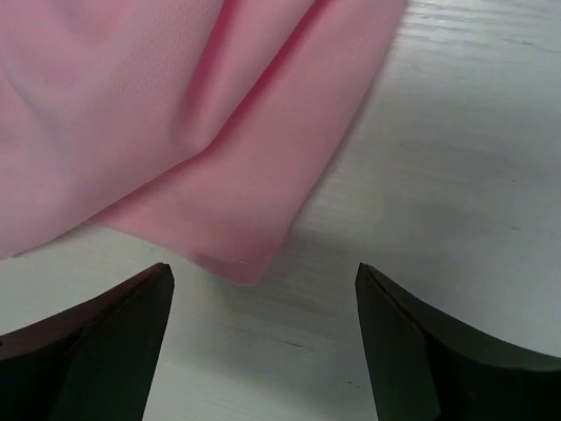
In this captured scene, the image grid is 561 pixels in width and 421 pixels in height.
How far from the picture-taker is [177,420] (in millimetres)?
212

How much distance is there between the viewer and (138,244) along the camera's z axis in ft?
0.593

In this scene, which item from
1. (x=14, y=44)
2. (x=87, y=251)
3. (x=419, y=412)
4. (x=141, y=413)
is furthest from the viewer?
(x=87, y=251)

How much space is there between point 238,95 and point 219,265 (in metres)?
0.070

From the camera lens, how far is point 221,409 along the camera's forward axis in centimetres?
20.2

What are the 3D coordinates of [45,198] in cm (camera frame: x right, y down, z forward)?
(-10.6, -0.5, 18.4)

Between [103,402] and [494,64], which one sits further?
[494,64]

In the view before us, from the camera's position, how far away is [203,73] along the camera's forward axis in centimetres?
14.6

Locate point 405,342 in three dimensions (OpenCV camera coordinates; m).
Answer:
(0.028, 0.030, 0.092)

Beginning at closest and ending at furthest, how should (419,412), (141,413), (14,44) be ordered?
1. (419,412)
2. (141,413)
3. (14,44)

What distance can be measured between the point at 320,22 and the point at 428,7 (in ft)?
0.109

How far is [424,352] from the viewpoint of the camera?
8.0 cm

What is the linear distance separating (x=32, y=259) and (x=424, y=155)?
18.5cm

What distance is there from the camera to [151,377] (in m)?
0.124

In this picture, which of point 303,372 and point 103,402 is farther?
point 303,372

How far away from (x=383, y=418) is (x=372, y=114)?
0.310 ft

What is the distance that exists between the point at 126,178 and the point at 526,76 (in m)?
0.145

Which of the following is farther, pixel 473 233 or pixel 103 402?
pixel 473 233

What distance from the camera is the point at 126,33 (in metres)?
0.144

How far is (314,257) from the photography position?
16.2 cm

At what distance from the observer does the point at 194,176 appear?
0.164m

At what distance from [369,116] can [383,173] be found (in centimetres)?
2.0

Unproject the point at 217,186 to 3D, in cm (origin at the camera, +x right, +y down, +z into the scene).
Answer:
(-2.5, -0.9, 16.2)
